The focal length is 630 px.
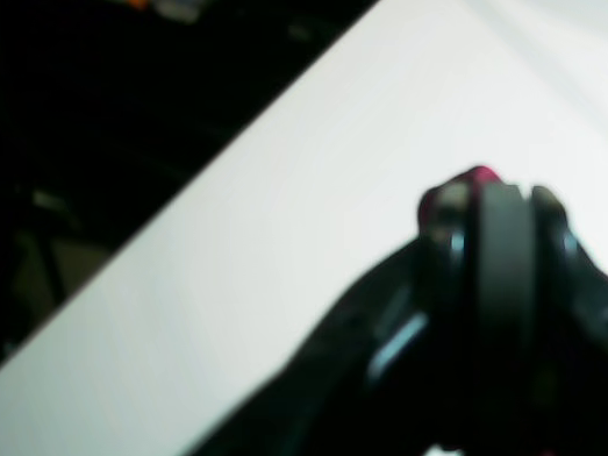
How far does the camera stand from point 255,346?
307 millimetres

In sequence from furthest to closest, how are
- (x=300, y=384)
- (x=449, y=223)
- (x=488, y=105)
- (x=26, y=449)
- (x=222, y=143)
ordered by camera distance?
(x=222, y=143) → (x=488, y=105) → (x=26, y=449) → (x=449, y=223) → (x=300, y=384)

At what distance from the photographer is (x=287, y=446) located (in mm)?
66

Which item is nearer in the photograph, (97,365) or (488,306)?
(488,306)

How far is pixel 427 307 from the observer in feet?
0.294

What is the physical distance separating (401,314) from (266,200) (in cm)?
28.5

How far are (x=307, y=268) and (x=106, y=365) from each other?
0.098m

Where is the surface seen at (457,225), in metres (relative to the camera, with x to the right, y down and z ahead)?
(0.026, -0.001, 0.106)

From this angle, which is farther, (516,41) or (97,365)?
(516,41)

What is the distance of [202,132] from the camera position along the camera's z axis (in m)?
0.766

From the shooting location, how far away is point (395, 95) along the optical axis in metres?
0.419

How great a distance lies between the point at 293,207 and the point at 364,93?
0.350 ft

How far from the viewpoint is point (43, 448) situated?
0.953 ft

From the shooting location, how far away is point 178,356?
311 millimetres

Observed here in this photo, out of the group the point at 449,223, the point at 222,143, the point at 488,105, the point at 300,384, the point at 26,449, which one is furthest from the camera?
the point at 222,143

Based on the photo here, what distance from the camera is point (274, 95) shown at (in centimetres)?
78.9

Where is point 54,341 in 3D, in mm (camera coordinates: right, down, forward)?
(-108, 52, 326)

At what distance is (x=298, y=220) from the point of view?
0.356m

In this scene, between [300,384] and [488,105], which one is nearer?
[300,384]

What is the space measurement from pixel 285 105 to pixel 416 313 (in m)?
0.347

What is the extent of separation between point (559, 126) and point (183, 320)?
0.249 meters

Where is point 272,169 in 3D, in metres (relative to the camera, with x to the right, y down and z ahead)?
(-0.015, -0.033, 0.385)

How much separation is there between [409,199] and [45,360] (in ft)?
0.619
